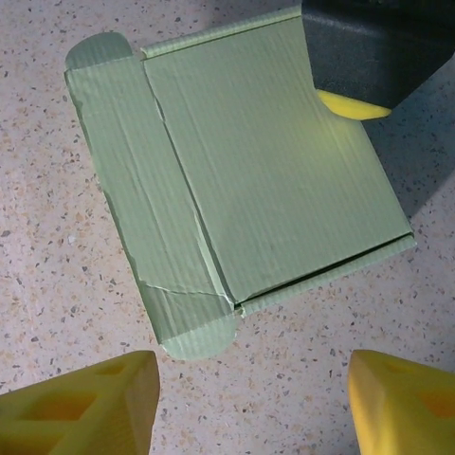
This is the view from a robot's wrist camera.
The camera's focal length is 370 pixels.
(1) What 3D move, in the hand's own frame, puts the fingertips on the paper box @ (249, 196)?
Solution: left by 0.1cm / up by 0.7cm / forward by 10.2cm
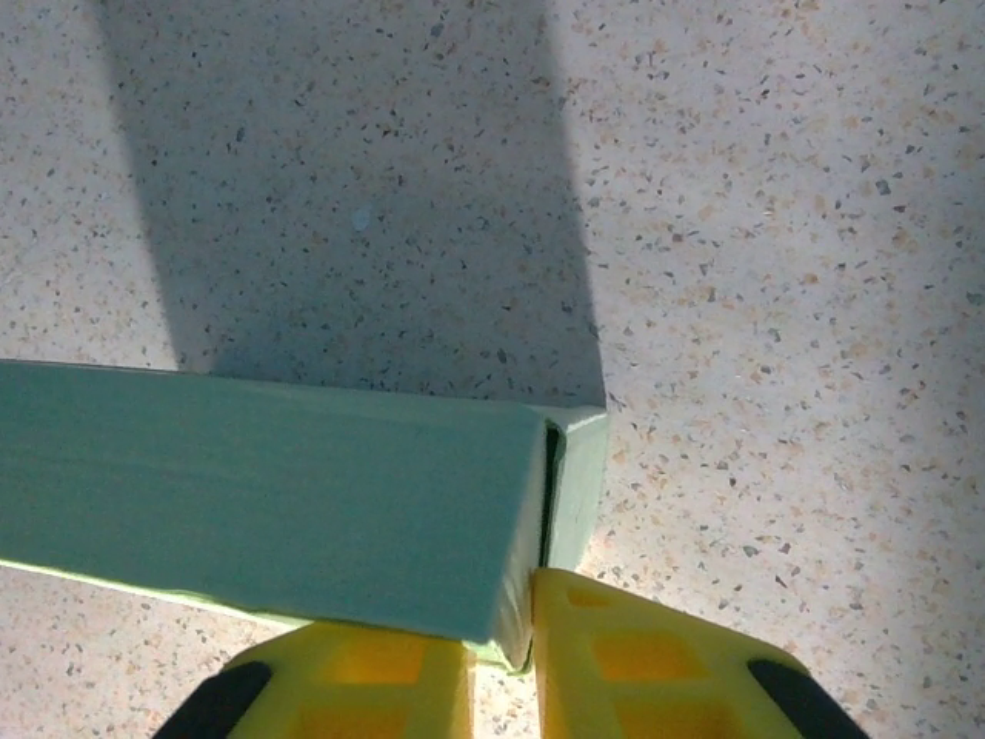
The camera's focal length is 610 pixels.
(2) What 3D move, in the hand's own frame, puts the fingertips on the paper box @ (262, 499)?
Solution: left by 3.6cm / up by 1.6cm / forward by 0.4cm
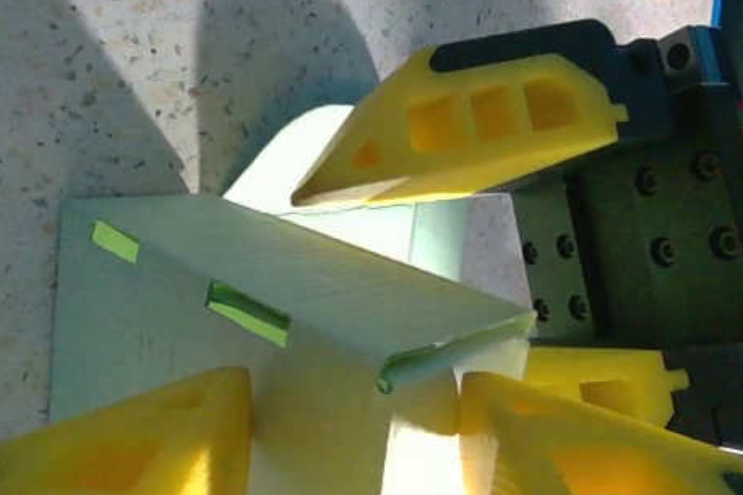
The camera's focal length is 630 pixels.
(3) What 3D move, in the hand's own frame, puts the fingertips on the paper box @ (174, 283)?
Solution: left by 3.2cm / up by 0.5cm / forward by 2.2cm
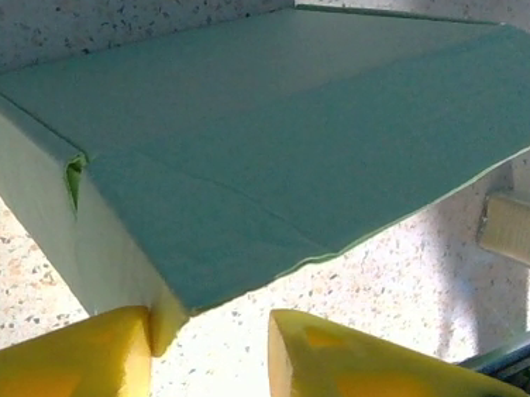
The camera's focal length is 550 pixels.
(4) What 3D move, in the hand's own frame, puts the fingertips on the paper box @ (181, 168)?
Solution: left by 0.6cm / up by 1.9cm / forward by 2.4cm
